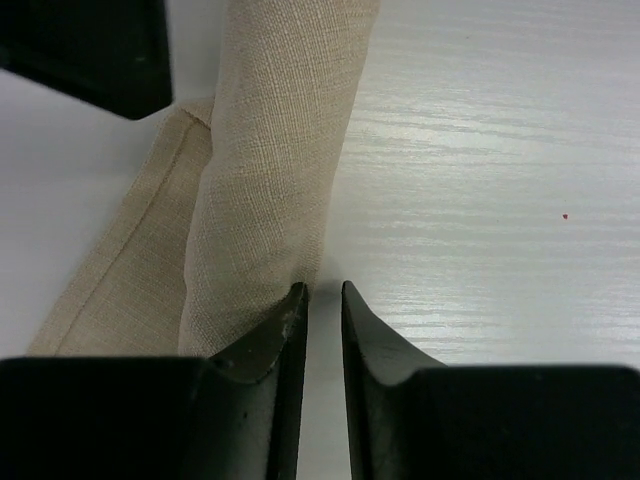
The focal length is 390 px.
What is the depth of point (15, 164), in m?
0.145
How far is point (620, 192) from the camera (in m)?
0.153
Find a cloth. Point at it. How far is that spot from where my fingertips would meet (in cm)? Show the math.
Where the fingertips would meet: pixel (321, 290), depth ≈ 14.9 cm
Cloth: pixel (212, 235), depth ≈ 12.2 cm
Ahead = object depth - fingertip depth = 12.2 - 14.9 = -2.7 cm
Right of the fingertips ≈ -3.4 cm
Down from the fingertips ≈ -2.1 cm
Distance = sqrt(ahead^2 + right^2 + down^2) = sqrt((-2.7)^2 + (-3.4)^2 + (-2.1)^2) = 4.8 cm
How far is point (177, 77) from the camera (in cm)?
14.3
